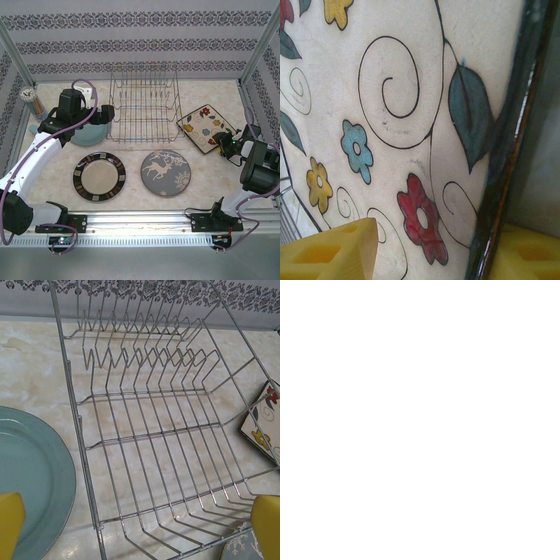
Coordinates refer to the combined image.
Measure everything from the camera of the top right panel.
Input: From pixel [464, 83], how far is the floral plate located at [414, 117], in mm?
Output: ~29mm
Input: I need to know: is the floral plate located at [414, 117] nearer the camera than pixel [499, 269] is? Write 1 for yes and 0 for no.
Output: 0
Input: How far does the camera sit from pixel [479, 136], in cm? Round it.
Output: About 6cm from the camera.
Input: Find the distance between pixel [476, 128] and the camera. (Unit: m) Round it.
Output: Maybe 0.06m.
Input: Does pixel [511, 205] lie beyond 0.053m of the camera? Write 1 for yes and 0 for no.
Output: 1
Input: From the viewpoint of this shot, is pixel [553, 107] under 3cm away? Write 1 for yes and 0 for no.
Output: 0
